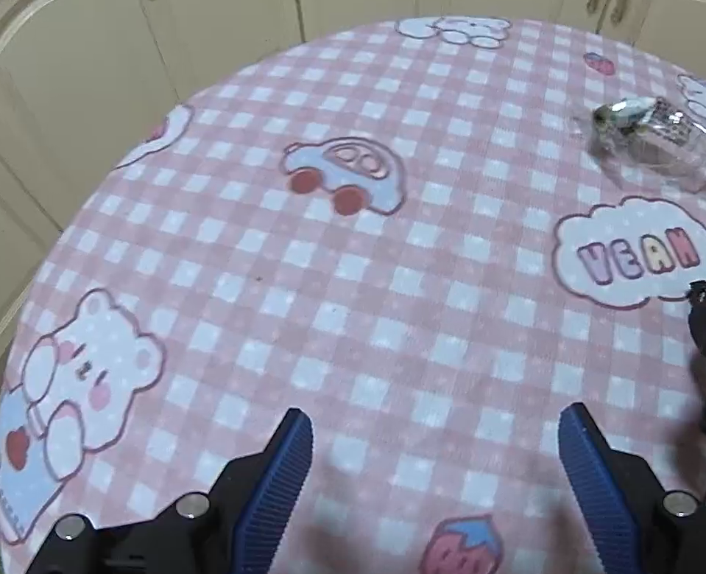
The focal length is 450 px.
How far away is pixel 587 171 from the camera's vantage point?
20.4cm

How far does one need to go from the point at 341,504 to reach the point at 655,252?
177mm

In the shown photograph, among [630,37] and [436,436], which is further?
[630,37]

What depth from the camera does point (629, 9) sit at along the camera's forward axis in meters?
0.554

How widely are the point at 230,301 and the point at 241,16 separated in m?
1.090

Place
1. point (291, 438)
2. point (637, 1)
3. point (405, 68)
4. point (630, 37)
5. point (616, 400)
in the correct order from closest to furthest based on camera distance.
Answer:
point (291, 438), point (616, 400), point (405, 68), point (637, 1), point (630, 37)

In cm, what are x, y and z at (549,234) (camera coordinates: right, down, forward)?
(8.7, -2.4, 18.8)

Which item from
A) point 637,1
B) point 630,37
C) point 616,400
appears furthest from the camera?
point 630,37

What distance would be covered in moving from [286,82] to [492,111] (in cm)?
12.4

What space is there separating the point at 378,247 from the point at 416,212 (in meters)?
0.025

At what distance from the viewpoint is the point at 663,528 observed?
0.192ft

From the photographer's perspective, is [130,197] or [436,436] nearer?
[436,436]

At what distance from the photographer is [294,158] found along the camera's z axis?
0.734 ft

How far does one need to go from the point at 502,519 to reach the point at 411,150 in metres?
0.172

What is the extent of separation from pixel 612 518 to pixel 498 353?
0.325 ft

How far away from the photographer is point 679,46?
1.749 ft

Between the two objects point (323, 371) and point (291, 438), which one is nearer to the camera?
point (291, 438)

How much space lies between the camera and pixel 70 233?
22.0cm

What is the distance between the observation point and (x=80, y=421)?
0.554ft

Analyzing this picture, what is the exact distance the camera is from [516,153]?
0.212m

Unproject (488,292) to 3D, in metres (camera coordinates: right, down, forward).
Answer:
(0.055, 0.002, 0.178)

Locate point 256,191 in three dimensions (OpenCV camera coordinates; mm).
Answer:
(-48, -46, 216)

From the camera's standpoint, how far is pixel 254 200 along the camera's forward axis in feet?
0.699
